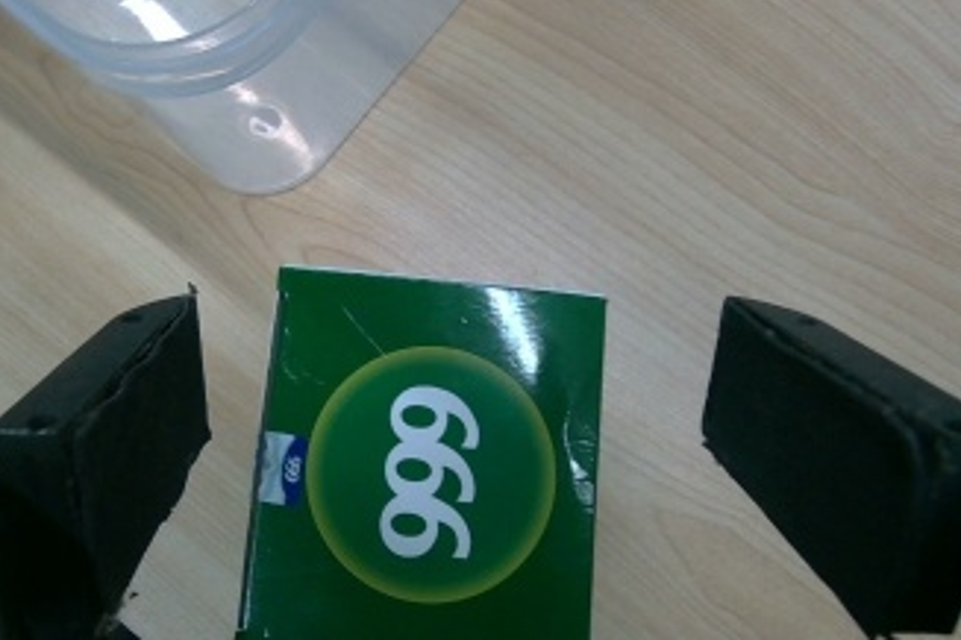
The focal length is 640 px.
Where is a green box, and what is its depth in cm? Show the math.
Pixel: (424, 535)
Edges: (260, 452), (594, 475)
Apparent size = sqrt((594 - 260)^2 + (475 - 452)^2) = 335 px
Actual size ≈ 7.2 cm
Depth = focal length * actual size / apparent size = 640 * 7.2 / 335 = 13.8 cm
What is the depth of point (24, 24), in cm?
24.1
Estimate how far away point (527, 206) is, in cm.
22.6
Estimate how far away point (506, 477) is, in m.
0.14
